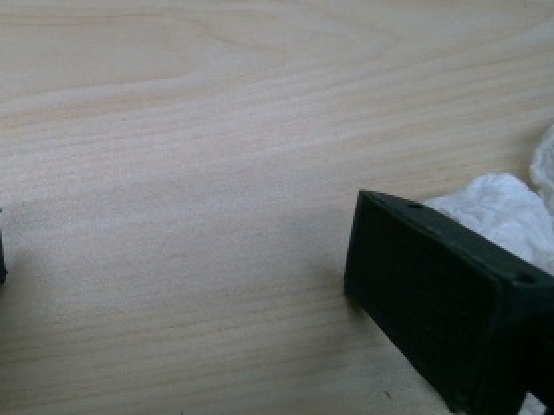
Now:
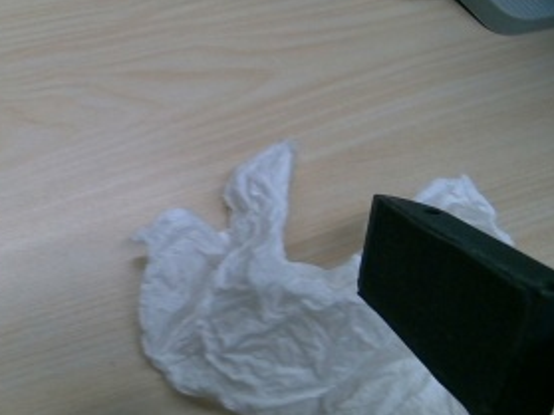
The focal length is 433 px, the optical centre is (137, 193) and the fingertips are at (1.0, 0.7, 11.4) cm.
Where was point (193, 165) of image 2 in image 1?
[461, 120]
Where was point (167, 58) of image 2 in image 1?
out of view
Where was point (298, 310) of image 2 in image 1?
out of view
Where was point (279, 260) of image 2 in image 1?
out of view
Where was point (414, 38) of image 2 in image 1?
out of view
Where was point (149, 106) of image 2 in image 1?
[385, 36]
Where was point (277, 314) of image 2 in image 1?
out of view
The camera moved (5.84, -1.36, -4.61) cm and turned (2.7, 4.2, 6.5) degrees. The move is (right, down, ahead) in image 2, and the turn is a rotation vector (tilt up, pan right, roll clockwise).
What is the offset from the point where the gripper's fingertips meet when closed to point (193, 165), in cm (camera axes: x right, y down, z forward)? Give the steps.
In image 1: (461, 120)
Lens distortion: small
Without the rotation = (461, 120) rotated by (-2.7, -4.2, -6.5) degrees = (403, 112)
Shift in x = 403 - 193 = 210 px
Pixels from centre = 403 - 137 = 266 px
Depth = (focal length · move right - pixels from centre · move ahead) / shift = (433 · 5.84 - 266 · (-4.61)) / 210 = (2528.72 - (-1226.26)) / 210 = 3754.98 / 210 = 17.9 cm
Right of the camera = (x - centre x) · depth / focal length = (193 - 137) · 17.9 / 433 = 2.3 cm
Down from the camera = (y - centre y) · depth / focal length = (165 - 193) · 17.9 / 433 = -1.2 cm
From the fingertips = (right, down, depth) - fingertips = (2.3, -1.2, 17.9) - (1.0, 0.7, 11.4) = (1.3, -1.9, 6.5) cm
Between the fingers? no
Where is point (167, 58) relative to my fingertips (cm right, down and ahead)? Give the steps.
In image 1: out of view, so can't triangulate
Depth ≈ 20.8 cm
Right of the camera = (x - centre x) · depth / focal length = (167 - 137) · 20.8 / 433 = 1.4 cm
Down from the camera = (y - centre y) · depth / focal length = (58 - 193) · 20.8 / 433 = -6.5 cm
From the fingertips = (right, down, depth) - fingertips = (1.4, -6.5, 20.8) - (1.0, 0.7, 11.4) = (0.4, -7.2, 9.4) cm
Between the fingers? no
